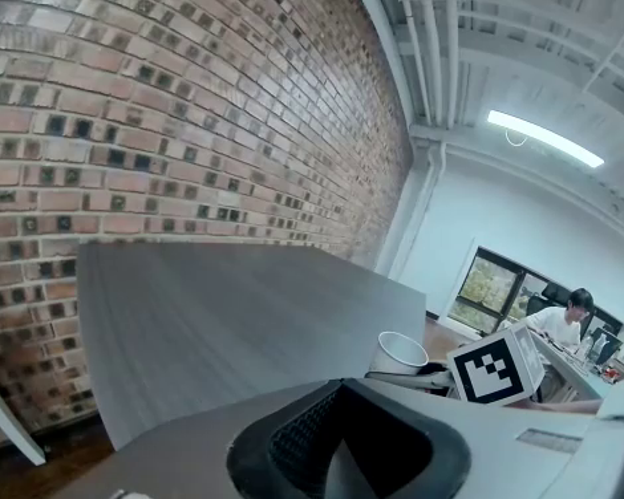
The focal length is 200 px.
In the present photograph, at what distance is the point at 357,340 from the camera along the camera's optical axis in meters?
0.384

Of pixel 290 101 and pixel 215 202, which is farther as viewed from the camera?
pixel 290 101

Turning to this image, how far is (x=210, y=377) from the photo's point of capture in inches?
8.25

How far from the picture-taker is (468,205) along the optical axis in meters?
2.411

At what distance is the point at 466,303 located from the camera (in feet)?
8.130

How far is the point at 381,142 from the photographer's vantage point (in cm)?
171.2

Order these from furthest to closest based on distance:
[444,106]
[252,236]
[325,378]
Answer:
[444,106]
[252,236]
[325,378]

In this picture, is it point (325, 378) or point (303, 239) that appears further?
point (303, 239)

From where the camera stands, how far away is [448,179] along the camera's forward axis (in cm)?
253.0

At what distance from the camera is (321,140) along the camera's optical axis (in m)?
1.084

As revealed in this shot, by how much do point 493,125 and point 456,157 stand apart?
74.3 cm

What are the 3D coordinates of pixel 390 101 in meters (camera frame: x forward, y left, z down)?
(1.555, -0.678, -1.380)

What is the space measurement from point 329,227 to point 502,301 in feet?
9.895

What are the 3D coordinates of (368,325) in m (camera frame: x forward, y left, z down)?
(0.460, -0.139, 0.190)

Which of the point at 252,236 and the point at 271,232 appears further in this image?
the point at 271,232

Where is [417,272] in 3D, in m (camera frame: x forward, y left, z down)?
(2.751, -1.589, 0.330)

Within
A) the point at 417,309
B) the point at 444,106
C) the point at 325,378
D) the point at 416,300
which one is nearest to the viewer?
the point at 325,378

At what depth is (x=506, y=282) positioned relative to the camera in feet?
7.208

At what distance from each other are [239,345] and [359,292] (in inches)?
19.74

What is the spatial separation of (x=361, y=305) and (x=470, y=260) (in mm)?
2822

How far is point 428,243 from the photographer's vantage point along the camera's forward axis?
8.788 ft

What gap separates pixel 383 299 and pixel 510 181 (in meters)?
3.236

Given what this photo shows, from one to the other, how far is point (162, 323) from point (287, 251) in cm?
75.2
